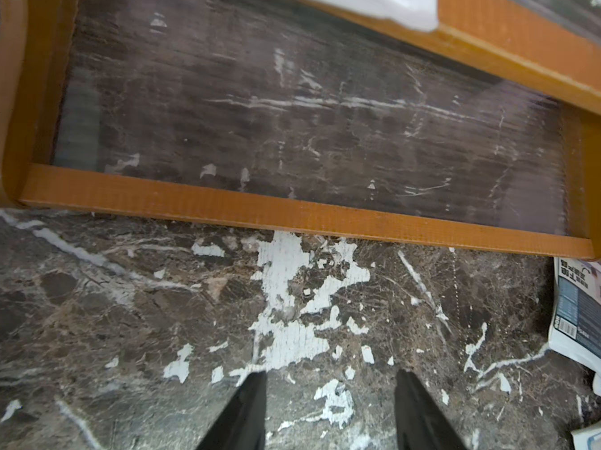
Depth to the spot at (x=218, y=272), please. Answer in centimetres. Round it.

21

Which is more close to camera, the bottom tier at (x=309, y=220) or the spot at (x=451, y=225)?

bottom tier at (x=309, y=220)

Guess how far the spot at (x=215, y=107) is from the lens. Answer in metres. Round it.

0.22

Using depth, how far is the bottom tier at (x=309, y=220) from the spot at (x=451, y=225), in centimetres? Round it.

13

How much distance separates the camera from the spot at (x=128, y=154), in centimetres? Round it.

20

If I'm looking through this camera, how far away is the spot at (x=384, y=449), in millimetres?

229

